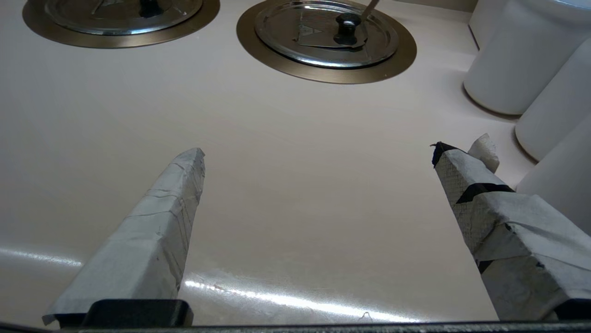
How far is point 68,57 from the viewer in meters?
0.39

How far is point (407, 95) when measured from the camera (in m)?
0.39

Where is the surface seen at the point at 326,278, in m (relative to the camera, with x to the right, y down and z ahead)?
(0.023, 0.087, 0.232)

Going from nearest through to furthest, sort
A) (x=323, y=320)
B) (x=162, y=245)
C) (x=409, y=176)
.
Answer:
1. (x=162, y=245)
2. (x=323, y=320)
3. (x=409, y=176)

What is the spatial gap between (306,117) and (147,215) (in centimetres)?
28.2

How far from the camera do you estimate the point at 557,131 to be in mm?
300

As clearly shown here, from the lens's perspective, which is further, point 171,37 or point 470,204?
point 171,37

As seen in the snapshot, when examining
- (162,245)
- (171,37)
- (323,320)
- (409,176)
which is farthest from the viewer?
(171,37)

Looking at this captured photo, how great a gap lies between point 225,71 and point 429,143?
0.27m

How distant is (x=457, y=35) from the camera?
0.51 m

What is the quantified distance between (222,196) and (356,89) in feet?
0.75

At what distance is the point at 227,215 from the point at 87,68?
0.957 ft

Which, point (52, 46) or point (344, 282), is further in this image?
point (52, 46)

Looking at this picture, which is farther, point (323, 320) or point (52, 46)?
point (52, 46)

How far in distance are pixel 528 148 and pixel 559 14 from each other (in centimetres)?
13.6

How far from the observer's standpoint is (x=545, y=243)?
0.230ft

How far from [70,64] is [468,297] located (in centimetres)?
50.9

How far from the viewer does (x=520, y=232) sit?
73 mm

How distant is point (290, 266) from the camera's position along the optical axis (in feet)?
0.77

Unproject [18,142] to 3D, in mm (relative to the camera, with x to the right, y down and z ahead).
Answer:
(-277, -24, 292)

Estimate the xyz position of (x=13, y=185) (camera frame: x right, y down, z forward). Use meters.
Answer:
(-0.254, 0.017, 0.263)

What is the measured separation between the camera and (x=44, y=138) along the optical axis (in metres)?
0.30

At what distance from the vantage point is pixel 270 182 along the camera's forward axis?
0.28m
